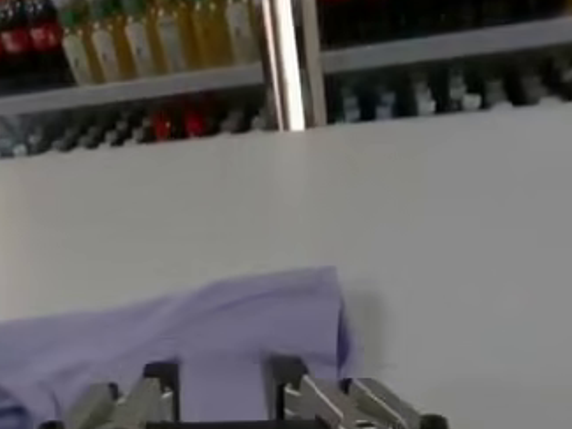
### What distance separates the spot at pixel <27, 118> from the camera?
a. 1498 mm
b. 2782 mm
a

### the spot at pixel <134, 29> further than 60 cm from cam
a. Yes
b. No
a

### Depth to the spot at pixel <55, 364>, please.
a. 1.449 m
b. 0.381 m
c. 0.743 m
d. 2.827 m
b

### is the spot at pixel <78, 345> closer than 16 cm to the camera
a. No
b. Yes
a

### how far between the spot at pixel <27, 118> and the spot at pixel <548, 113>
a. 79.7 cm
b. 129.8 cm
b

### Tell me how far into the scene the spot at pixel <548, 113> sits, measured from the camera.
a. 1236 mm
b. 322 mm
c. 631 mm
c

